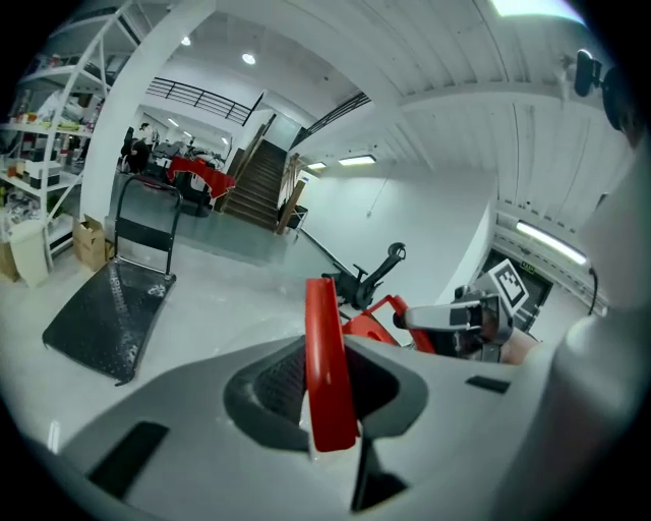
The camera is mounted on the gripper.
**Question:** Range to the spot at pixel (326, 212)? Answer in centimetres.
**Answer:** roughly 436.7 centimetres

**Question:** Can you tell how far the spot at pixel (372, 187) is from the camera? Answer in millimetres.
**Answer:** roughly 3093 millimetres

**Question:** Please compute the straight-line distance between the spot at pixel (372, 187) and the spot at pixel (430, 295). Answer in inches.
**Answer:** roughly 98.0 inches

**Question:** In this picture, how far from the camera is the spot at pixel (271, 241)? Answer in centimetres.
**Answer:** roughly 264.2 centimetres

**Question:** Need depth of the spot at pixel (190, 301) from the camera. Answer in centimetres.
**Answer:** roughly 102.4 centimetres

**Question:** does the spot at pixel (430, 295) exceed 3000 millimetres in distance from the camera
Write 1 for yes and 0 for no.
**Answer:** 0

